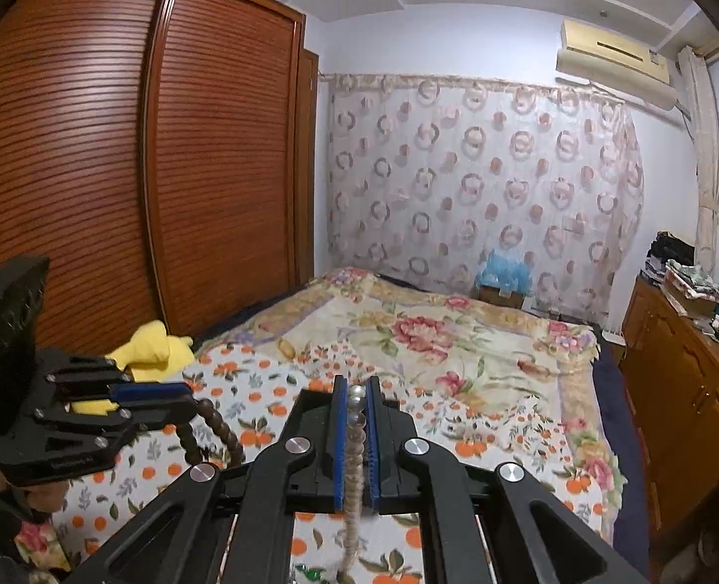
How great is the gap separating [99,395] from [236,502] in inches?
6.92

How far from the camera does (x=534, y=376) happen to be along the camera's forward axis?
905 mm

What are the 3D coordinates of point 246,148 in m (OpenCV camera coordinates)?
(-0.439, -0.569, 1.050)

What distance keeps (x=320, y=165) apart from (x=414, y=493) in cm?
245.4

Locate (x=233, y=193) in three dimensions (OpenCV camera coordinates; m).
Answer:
(-0.477, -0.380, 1.056)

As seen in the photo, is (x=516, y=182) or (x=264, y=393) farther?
(x=516, y=182)

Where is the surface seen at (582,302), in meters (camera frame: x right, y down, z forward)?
(1.503, 0.044, 1.660)

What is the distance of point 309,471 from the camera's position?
69 mm

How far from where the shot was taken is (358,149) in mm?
2102

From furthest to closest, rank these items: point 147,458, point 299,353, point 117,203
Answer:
1. point 299,353
2. point 117,203
3. point 147,458

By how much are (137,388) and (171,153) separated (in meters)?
0.909

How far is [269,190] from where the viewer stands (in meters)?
1.232

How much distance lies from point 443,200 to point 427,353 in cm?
130.0

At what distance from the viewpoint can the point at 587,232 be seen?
154.3 cm

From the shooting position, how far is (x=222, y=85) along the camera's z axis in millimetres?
839

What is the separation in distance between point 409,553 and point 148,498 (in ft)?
1.010

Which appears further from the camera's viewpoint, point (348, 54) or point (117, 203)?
point (348, 54)

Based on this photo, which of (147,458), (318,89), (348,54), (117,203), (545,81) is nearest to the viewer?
(147,458)

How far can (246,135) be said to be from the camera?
102.9cm

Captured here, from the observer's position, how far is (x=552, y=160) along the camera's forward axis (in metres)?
1.541

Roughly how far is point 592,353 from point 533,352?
1.014ft

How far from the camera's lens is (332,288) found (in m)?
1.451
